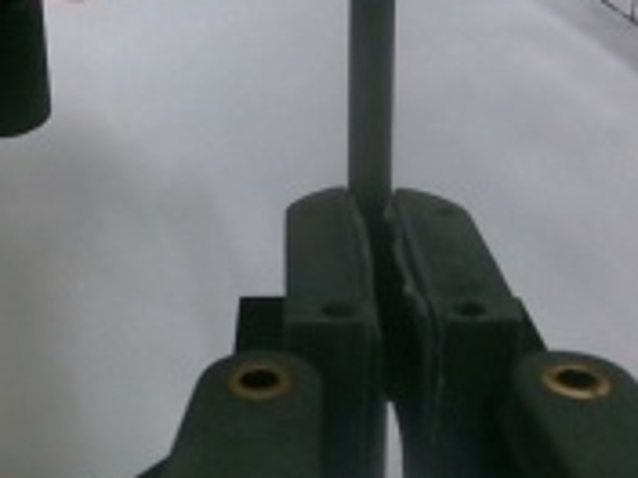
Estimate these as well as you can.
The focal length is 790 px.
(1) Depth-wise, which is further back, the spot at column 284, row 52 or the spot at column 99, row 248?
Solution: the spot at column 284, row 52
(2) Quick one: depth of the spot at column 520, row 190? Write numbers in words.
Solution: twenty-five centimetres
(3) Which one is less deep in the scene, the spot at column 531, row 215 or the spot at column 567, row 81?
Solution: the spot at column 531, row 215
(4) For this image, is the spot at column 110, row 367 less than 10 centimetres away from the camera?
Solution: no
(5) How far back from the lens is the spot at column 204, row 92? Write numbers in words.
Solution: thirty-two centimetres
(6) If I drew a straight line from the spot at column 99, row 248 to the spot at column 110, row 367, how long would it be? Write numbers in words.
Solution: five centimetres
